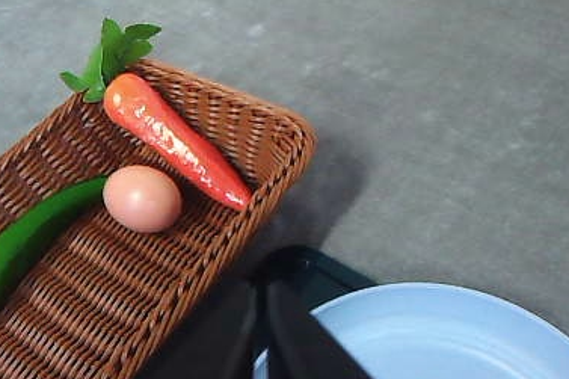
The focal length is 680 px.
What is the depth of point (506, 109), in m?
0.498
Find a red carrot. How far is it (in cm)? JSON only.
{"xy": [174, 139], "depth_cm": 46.6}
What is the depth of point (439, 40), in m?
0.567
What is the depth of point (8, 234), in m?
0.447
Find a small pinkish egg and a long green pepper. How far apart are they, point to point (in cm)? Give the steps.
Small pinkish egg: pixel (142, 200), depth: about 43.8 cm
Long green pepper: pixel (17, 251), depth: about 44.0 cm
Offset in the image plane: about 8.7 cm
Depth offset = 44.0 - 43.8 = 0.2 cm
Distance = sqrt(offset in the image plane^2 + depth offset^2) = sqrt(8.7^2 + 0.2^2) = 8.7 cm
